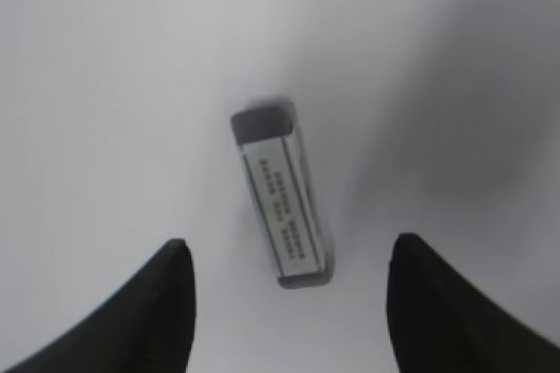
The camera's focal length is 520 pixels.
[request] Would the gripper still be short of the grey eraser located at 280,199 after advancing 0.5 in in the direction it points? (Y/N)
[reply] Y
